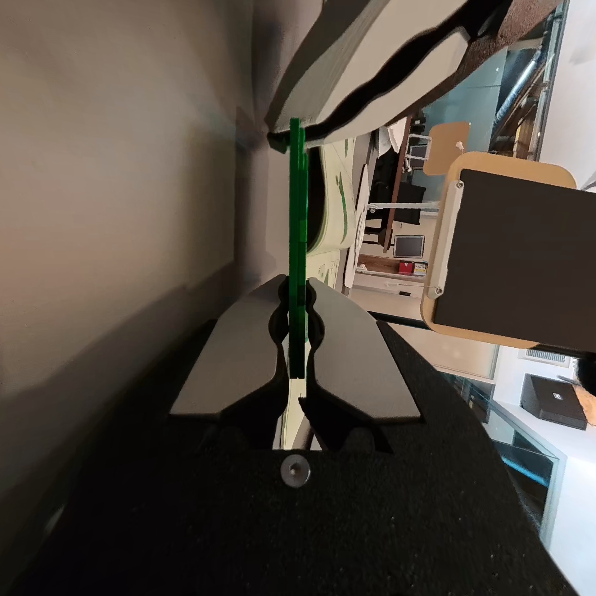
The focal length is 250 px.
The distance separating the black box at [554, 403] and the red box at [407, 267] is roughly 8.0 ft.
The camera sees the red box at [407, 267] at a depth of 7.8 ft.
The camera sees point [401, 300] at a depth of 12.1 ft.
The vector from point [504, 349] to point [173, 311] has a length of 13.9 ft.
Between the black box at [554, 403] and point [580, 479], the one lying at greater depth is the black box at [554, 403].
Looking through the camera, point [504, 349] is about 10.6 ft away.
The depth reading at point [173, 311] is 0.3 ft.
